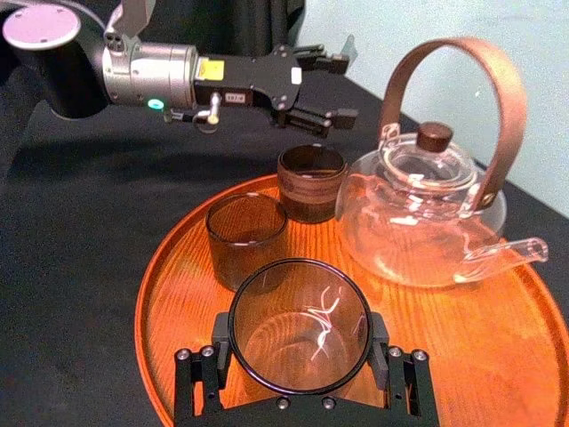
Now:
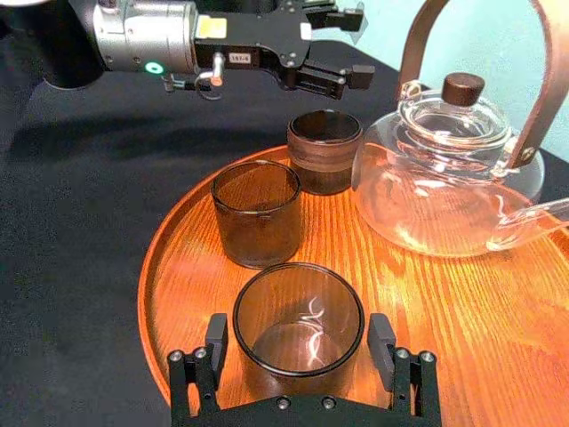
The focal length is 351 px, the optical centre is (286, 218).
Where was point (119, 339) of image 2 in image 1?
[115, 358]
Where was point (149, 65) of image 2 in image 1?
[151, 101]
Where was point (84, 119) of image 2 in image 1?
[82, 140]
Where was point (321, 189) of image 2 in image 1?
[307, 218]
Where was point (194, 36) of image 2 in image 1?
[193, 78]
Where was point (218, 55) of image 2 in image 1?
[215, 95]
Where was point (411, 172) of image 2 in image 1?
[388, 208]
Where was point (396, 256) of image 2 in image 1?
[374, 285]
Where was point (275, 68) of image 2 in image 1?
[267, 108]
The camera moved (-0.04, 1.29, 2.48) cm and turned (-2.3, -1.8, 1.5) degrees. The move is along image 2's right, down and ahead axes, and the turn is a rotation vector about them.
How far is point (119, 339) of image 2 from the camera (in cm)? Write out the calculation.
Same point in image 1: (115, 358)
Lens distortion: small
Corrected for the turn = (115, 358) rotated by (2.3, 1.8, -1.5) degrees = (134, 344)
Shift in x = 134 - 119 = 15 px
Pixels from centre = 134 - 286 = -152 px
Depth = (focal length * move right - pixels from centre * move ahead) / shift = (351 * (-0.04) - (-152) * 2.48) / 15 = (-14.04 - (-376.96)) / 15 = 362.92 / 15 = 24.2 cm
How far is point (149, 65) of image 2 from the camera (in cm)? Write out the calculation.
Same point in image 1: (151, 101)
Lens distortion: small
Corrected for the turn = (151, 101) rotated by (2.3, 1.8, -1.5) degrees = (159, 90)
Shift in y = 90 - 65 = 25 px
Pixels from centre = 90 - 218 = -128 px
Depth = (focal length * move down - pixels from centre * move ahead) / shift = (351 * 1.29 - (-128) * 2.48) / 25 = (452.79 - (-317.44)) / 25 = 770.23 / 25 = 30.8 cm
